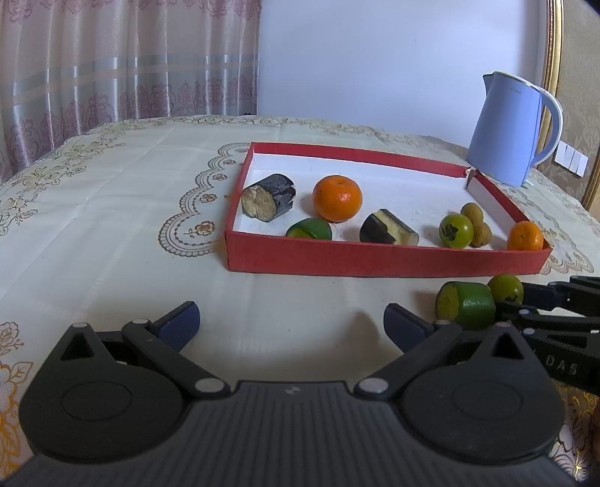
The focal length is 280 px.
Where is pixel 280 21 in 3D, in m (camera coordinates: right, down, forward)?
(-0.055, -0.964, 0.971)

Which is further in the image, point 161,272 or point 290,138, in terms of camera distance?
point 290,138

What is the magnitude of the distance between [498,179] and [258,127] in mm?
494

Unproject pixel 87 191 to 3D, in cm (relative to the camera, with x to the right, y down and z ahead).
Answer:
(-24.5, -5.5, 26.4)

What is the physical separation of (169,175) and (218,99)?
37.47 inches

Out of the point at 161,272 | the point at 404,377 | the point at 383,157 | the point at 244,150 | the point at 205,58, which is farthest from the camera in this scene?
the point at 205,58

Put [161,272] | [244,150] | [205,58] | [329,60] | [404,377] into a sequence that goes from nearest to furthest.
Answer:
[404,377] → [161,272] → [244,150] → [205,58] → [329,60]

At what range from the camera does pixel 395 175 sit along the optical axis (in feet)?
1.106

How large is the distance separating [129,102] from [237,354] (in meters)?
0.924

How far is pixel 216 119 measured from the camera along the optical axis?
54.2 centimetres

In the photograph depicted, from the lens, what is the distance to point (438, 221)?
26.9 cm

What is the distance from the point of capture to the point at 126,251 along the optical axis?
0.630 feet

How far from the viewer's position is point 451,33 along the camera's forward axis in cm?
73.2

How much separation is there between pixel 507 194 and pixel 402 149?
22.4cm

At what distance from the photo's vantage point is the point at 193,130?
471 mm

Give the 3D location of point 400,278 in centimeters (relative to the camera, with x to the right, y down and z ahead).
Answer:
(8.0, 3.1, 19.5)

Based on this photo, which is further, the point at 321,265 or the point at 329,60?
the point at 329,60

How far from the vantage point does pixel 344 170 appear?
33.2cm

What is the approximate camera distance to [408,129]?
41.12 inches

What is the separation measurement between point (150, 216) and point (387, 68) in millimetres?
1095

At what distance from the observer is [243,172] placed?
0.242m

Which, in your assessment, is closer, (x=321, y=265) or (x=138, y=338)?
(x=138, y=338)

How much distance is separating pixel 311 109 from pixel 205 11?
2.115ft
